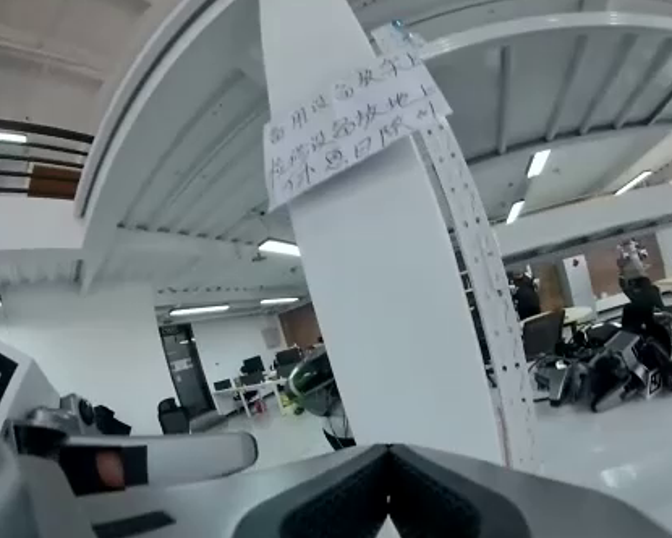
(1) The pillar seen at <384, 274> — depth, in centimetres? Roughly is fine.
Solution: It's 32 cm away.
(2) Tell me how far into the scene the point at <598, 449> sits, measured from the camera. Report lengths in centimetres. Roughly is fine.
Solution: Approximately 19 cm.
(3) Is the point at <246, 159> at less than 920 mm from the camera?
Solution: no
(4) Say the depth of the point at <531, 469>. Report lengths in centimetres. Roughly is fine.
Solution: Roughly 24 cm.
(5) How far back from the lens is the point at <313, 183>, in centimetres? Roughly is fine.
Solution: 36 cm.
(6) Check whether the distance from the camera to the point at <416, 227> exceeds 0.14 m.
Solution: yes
